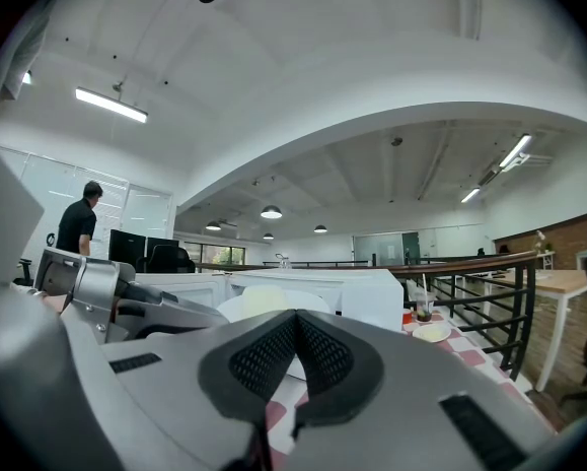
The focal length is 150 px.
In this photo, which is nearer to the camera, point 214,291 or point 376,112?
point 214,291

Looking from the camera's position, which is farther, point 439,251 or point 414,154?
point 439,251

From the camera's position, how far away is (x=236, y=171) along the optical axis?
1801mm

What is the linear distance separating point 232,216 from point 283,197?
198.0cm

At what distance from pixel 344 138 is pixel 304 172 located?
2518 millimetres

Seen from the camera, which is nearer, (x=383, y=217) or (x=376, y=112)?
(x=376, y=112)

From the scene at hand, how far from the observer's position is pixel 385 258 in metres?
4.770

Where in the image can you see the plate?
[432, 333]

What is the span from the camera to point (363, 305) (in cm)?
21.1

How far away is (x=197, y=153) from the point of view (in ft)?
9.396

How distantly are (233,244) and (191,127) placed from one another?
12.982ft

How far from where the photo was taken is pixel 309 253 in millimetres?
5354

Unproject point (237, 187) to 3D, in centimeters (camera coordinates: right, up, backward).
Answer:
(-151.6, 130.6, -395.3)

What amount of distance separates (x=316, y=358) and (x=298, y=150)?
1665 millimetres

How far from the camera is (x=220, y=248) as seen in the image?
5437 mm

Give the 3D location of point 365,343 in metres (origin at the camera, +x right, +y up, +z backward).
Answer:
(0.034, -0.051, -0.059)

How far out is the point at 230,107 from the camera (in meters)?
2.181

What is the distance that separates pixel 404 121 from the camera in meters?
0.924
